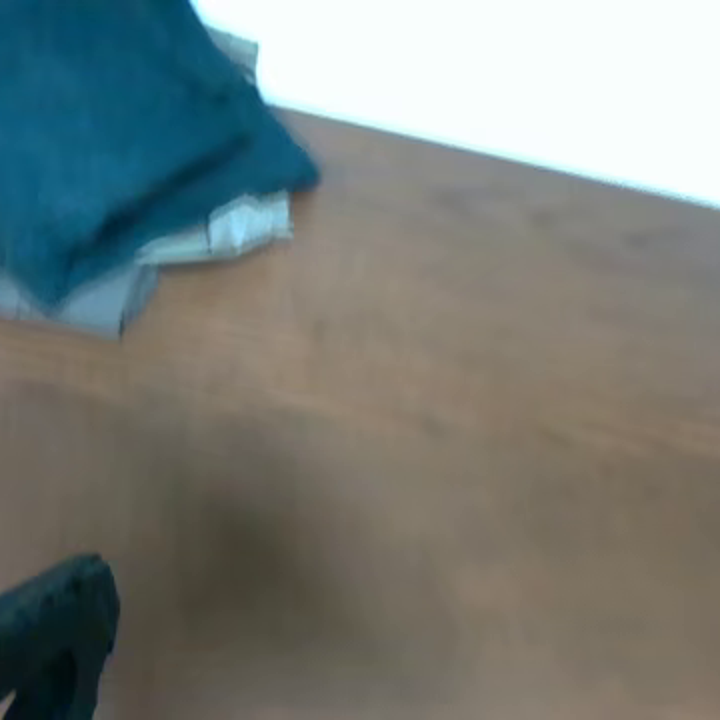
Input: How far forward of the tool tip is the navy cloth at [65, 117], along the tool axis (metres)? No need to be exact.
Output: Around 0.34 metres forward.
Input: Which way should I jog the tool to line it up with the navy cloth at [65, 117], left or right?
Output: Left for the navy cloth at [65, 117].
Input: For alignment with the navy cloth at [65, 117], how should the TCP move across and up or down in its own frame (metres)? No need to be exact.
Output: Go 0.21 metres left and 0.03 metres up.
